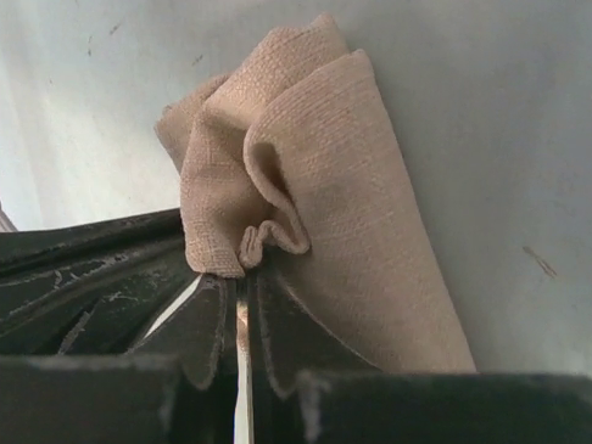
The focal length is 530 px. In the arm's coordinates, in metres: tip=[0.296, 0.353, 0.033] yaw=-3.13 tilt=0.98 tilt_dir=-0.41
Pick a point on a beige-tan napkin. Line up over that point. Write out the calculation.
Beige-tan napkin: at (278, 139)
Where the gripper would land: (243, 256)
Gap right in the picture: about 0.020 m
Gap up in the picture: about 0.045 m
Picture right, in the arm's axes = (cos(yaw), sin(yaw)) = (cos(-3.13), sin(-3.13)) = (-1.000, -0.012)
Picture up, in the arm's axes = (-sin(yaw), cos(yaw)) = (0.012, -1.000)
Move = gap right * picture right + gap up * picture up = 0.020 * (-1.000, -0.012) + 0.045 * (0.012, -1.000) = (-0.019, -0.045) m
New position = tip + move = (0.296, 0.353) + (-0.019, -0.045) = (0.277, 0.308) m
Distance to move = sqrt((-0.019)^2 + (-0.045)^2) = 0.049 m
Lined up before moving (within 0.02 m)? 0.049 >= 0.02, so no
